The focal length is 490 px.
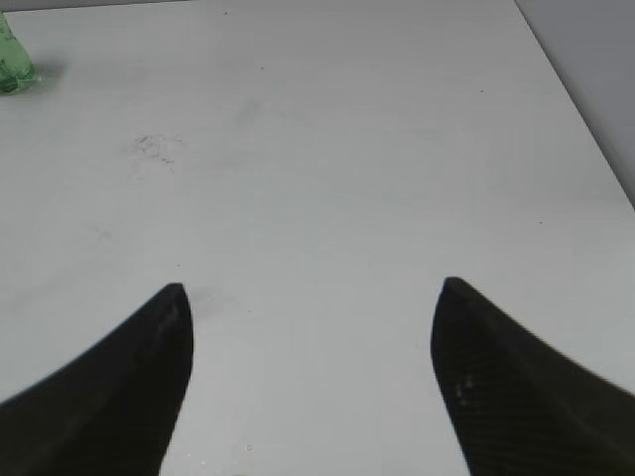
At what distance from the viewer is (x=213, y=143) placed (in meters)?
0.478

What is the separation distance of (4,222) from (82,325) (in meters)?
0.138

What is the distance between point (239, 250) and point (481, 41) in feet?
1.262

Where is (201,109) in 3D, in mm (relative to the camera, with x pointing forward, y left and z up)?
(510, 123, 115)

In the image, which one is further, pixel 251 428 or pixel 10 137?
pixel 10 137

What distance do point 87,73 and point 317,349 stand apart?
420mm

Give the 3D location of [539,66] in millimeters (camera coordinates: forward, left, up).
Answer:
(538, -240, 168)

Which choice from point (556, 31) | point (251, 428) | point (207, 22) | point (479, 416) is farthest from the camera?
point (207, 22)

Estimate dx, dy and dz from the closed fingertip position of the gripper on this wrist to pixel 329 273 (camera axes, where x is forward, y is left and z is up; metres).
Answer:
(0.264, -0.009, -0.017)

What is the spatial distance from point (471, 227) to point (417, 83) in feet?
0.639

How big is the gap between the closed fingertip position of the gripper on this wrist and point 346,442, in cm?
22.3

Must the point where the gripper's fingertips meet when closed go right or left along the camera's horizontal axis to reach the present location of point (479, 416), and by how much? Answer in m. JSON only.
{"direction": "right", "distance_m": 0.033}

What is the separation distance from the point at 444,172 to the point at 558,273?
0.130 meters

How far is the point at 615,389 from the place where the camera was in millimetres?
76

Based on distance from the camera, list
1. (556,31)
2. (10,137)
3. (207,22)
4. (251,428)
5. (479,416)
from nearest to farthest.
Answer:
(479,416)
(251,428)
(10,137)
(556,31)
(207,22)

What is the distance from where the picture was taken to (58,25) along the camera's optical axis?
24.29 inches

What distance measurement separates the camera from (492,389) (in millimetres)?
91

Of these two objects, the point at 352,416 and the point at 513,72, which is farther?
the point at 513,72

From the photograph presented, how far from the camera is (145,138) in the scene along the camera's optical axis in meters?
0.485

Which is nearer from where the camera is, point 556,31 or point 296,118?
point 296,118

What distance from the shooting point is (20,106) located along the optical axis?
1.713 ft

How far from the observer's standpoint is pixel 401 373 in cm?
33.6

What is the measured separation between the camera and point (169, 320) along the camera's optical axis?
0.100 m

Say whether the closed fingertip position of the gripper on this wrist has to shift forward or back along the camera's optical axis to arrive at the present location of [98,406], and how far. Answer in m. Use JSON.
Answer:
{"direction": "back", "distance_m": 0.052}

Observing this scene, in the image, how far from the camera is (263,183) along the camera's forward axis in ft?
1.456

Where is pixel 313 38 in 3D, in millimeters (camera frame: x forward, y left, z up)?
(585, 8, 218)

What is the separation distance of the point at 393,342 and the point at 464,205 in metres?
0.144
